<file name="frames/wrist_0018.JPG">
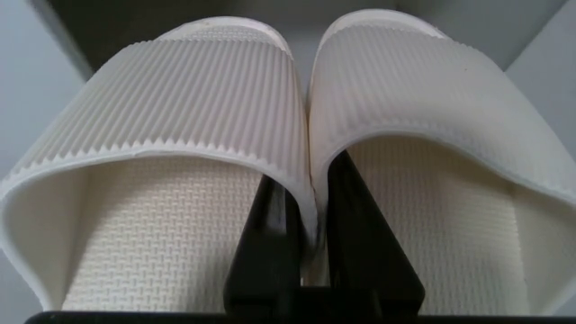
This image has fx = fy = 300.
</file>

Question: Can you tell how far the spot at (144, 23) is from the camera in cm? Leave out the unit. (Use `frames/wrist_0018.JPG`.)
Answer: 31.1

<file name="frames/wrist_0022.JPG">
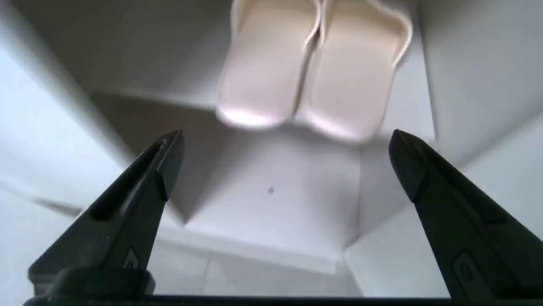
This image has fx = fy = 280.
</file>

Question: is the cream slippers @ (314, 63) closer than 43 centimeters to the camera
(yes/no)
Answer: Yes

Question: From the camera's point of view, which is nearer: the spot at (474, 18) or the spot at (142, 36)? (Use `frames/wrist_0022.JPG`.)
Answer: spot at (474, 18)

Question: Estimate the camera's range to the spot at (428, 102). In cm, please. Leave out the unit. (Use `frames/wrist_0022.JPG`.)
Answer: 25.1

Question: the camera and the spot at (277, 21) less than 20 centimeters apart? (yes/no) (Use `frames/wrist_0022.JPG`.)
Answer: No

